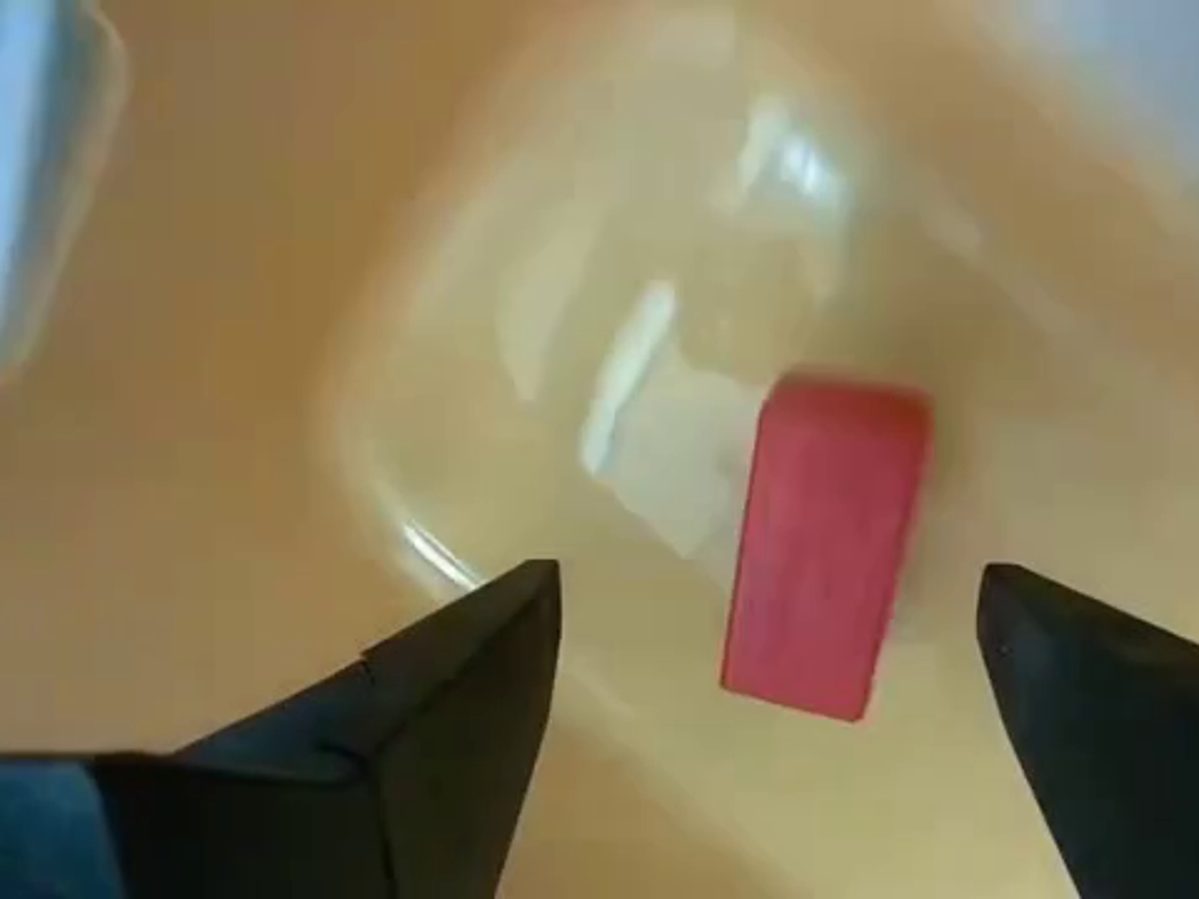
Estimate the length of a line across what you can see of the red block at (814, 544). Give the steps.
Physical size ≈ 3.1 cm
Opposite edges: (740, 533), (905, 559)
Size in pixels = sqrt((905 - 740)^2 + (559 - 533)^2) = 167 px
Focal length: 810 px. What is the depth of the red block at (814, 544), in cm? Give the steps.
Depth = focal length * physical size / size in pixels = 810 * 3.1 / 167 = 15.0 cm
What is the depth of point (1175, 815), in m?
0.069
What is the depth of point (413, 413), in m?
0.196
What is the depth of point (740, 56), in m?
0.161
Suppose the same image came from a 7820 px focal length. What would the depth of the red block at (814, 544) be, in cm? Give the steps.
Depth = focal length * physical size / size in pixels = 7820 * 3.1 / 167 = 145.2 cm
